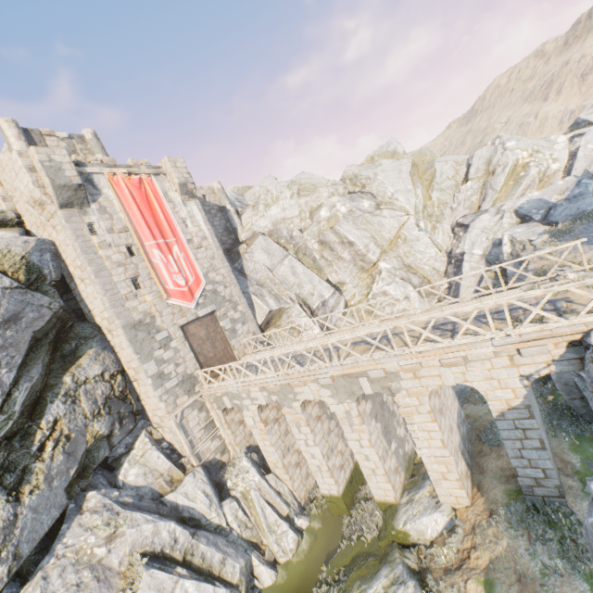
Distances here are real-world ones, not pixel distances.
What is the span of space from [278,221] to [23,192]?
1924 centimetres

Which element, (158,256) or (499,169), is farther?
(499,169)

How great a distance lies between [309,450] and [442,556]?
6.45 metres

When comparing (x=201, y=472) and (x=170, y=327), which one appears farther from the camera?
(x=170, y=327)

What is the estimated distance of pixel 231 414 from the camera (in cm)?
1830

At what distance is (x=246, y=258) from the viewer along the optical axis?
86.9ft

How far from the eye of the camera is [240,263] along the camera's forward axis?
2619cm

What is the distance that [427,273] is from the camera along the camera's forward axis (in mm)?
26016

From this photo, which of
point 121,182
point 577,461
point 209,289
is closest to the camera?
point 577,461

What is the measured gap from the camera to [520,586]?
8.60 metres

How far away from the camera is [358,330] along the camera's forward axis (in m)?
15.6

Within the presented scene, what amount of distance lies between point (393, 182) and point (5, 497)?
32532 mm

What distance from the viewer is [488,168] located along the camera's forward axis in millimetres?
25719

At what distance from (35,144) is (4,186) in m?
5.29

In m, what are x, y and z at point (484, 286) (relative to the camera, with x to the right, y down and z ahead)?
(12.92, -0.67, 20.42)

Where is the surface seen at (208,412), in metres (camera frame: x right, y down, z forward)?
(-5.30, 6.96, 17.75)

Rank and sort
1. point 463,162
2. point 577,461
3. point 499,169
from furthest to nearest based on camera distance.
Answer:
1. point 463,162
2. point 499,169
3. point 577,461

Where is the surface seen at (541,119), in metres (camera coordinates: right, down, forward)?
(63.08, -45.67, 76.31)

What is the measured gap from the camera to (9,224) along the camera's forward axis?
631 inches

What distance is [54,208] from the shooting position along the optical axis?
1462 cm

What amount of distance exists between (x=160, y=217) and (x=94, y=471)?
1419 centimetres

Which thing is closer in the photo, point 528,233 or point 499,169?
point 528,233

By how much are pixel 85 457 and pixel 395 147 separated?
35.4 m
